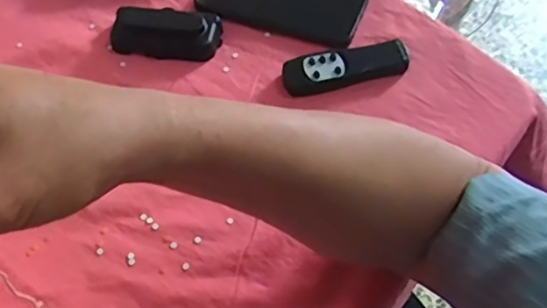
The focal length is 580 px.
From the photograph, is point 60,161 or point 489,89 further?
point 489,89

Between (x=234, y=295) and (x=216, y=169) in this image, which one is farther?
(x=234, y=295)

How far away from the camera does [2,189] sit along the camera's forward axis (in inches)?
8.36

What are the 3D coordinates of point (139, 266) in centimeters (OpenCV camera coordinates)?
(-10.7, 9.0, 45.8)

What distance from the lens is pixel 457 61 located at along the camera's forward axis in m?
0.565

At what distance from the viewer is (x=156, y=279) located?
452mm

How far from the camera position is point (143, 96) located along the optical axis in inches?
10.34

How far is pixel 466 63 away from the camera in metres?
0.565

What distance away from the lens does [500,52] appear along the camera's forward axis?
172.8 cm

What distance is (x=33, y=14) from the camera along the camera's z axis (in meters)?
0.596

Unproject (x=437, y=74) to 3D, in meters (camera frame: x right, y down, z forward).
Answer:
(0.151, -0.073, 0.562)

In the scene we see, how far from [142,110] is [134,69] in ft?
1.039

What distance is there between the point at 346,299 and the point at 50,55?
376 mm

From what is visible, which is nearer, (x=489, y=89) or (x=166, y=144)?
(x=166, y=144)

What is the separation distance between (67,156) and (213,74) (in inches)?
13.50

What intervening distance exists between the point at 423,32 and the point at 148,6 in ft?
0.916

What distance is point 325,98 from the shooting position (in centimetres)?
53.6

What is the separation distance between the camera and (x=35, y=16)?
59.6 centimetres

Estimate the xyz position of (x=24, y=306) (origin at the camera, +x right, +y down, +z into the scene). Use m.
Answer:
(-0.195, 0.120, 0.439)

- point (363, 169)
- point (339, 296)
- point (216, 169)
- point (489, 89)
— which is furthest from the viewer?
point (489, 89)

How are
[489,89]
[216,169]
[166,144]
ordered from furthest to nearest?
[489,89]
[216,169]
[166,144]

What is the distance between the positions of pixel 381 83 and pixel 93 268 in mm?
303

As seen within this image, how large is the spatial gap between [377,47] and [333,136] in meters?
0.243
